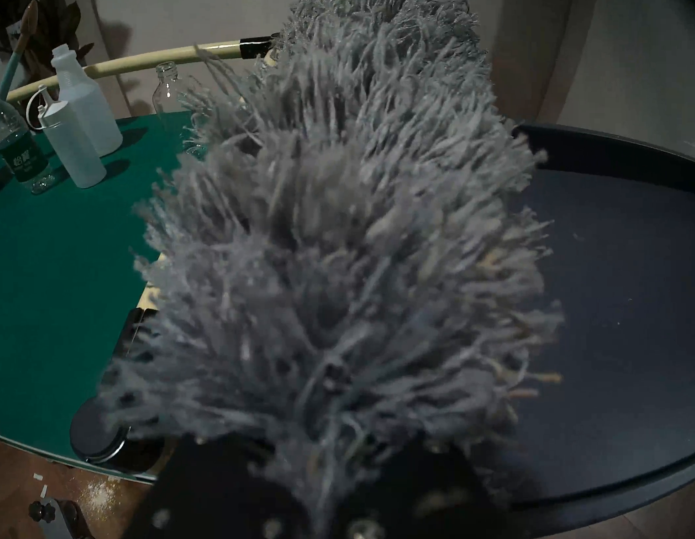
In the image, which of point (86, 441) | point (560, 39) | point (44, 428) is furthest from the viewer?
point (560, 39)

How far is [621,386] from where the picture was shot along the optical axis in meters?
0.224

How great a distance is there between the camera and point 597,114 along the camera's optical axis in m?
1.353

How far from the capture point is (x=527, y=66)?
1.420 metres

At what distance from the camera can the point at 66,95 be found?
39.2 centimetres

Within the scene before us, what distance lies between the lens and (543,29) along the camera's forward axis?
1.275m

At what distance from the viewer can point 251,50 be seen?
47.7 cm

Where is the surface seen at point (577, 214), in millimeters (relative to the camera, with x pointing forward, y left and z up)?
(330, -246, 59)

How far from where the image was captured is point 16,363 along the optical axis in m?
0.246

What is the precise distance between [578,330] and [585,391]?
0.052m

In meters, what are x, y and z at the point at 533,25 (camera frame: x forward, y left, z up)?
(1.270, -0.850, 1.097)

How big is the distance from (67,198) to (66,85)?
178 millimetres

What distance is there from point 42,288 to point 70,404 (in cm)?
16.8

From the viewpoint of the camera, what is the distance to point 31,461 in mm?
754

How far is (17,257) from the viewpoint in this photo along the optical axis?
1.104 ft

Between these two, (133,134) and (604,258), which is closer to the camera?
(604,258)

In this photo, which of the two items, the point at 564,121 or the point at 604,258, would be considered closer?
the point at 604,258

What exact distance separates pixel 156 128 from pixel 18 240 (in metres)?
0.301

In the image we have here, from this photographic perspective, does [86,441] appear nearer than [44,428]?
Yes

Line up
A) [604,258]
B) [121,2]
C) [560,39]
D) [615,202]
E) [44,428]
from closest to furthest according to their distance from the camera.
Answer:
[44,428] → [604,258] → [615,202] → [121,2] → [560,39]

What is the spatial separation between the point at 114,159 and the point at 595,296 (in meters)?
0.670

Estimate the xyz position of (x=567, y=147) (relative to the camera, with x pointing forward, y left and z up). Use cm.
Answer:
(35.0, -25.2, 14.0)

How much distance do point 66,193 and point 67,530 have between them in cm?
90.2
